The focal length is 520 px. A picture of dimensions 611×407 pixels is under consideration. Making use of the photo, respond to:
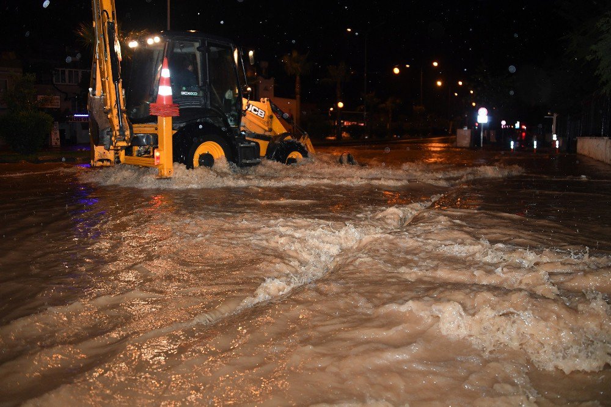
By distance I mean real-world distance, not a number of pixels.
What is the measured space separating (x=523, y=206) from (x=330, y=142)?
33408 mm

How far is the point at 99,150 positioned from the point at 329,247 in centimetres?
809

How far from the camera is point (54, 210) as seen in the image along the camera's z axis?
327 inches

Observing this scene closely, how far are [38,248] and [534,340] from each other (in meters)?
5.26

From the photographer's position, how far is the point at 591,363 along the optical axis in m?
3.30

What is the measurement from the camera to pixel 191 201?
903 centimetres

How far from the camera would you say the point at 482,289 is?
4.38m

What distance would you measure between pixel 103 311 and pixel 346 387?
2170 mm

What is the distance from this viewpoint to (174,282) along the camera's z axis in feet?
15.9

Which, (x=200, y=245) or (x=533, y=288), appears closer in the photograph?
(x=533, y=288)

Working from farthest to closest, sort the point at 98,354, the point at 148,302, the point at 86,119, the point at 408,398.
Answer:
the point at 86,119 → the point at 148,302 → the point at 98,354 → the point at 408,398

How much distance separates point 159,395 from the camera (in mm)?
2977

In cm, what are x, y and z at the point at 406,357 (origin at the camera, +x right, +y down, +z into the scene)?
(66, 100, 337)

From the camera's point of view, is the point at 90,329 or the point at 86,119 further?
the point at 86,119

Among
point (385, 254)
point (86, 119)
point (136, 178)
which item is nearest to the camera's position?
point (385, 254)

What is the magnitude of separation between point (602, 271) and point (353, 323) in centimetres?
255

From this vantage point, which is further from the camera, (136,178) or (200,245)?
(136,178)

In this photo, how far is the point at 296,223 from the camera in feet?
23.0

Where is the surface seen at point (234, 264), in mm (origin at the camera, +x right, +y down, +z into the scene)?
(-730, 630, 5316)

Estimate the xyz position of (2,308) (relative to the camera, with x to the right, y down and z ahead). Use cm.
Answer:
(-244, 84, 418)

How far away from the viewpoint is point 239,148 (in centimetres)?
1280

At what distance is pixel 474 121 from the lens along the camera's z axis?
41344 millimetres

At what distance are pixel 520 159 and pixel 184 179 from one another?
15899 mm
